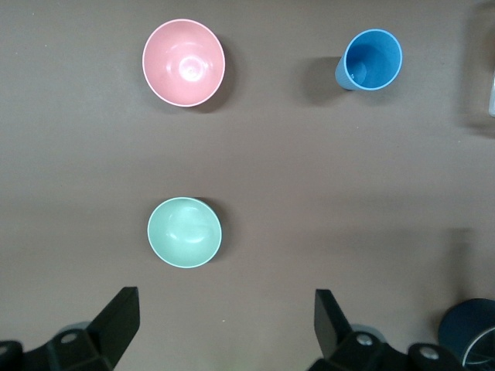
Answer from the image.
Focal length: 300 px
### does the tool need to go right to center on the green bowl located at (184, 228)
no

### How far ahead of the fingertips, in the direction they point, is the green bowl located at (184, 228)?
About 421 millimeters, forward only.

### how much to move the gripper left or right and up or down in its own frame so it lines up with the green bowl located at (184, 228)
You'd move 113 millimeters to the left and 71 millimeters down.

